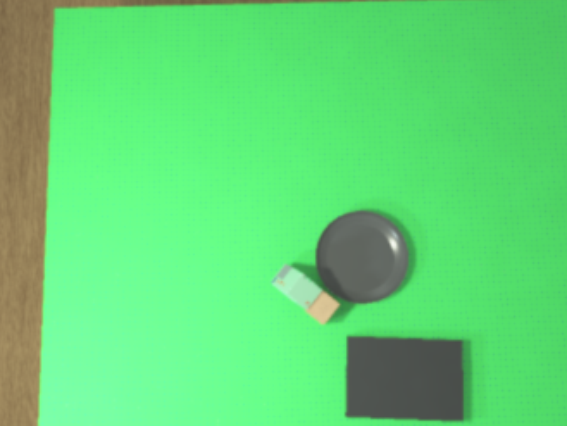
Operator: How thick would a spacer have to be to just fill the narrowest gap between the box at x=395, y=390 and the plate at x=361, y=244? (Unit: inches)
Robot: 2.0 in
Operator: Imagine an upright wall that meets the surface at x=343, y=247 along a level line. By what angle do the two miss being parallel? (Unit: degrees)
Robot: 90 degrees
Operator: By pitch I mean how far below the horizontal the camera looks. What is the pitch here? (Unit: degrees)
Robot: 80 degrees
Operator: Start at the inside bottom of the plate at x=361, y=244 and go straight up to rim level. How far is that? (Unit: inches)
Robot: 0.7 in
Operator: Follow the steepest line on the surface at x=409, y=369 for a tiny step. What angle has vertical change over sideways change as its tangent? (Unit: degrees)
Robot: 0 degrees
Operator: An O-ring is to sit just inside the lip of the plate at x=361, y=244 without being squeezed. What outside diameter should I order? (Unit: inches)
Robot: 6.1 in
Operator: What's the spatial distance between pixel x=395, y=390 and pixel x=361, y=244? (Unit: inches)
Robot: 9.6 in
